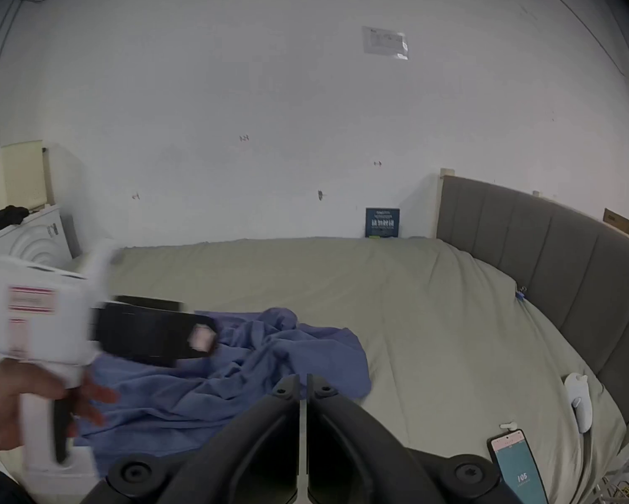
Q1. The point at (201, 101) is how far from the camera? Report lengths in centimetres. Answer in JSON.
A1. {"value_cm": 90.1}

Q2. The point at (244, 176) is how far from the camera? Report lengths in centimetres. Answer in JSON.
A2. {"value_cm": 105.2}

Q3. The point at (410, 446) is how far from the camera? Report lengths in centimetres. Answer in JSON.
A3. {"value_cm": 23.4}

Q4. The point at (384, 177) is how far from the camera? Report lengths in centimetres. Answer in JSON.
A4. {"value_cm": 108.9}

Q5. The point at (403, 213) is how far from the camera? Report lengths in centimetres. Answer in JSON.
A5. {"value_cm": 115.2}

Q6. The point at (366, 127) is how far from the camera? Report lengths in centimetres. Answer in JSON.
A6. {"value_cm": 99.9}

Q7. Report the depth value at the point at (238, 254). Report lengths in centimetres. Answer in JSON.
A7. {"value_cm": 89.5}

